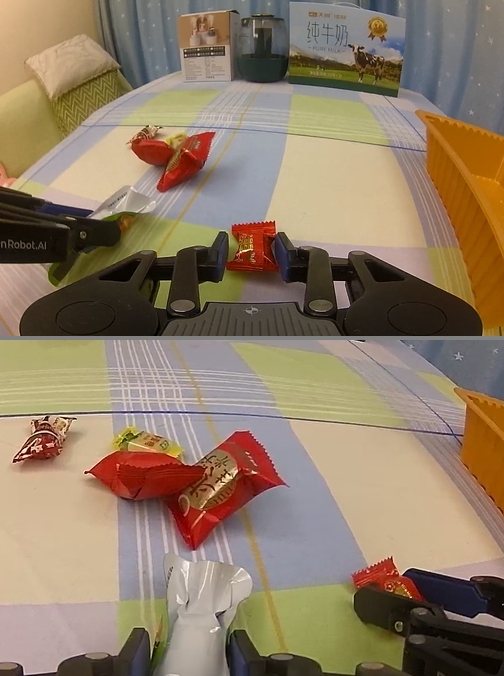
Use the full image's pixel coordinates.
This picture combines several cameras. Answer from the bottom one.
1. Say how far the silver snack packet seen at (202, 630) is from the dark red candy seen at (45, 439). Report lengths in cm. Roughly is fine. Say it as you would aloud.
eighteen centimetres
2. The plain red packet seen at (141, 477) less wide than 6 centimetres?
yes
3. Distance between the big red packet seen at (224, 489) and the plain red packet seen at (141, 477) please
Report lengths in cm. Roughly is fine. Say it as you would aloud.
four centimetres
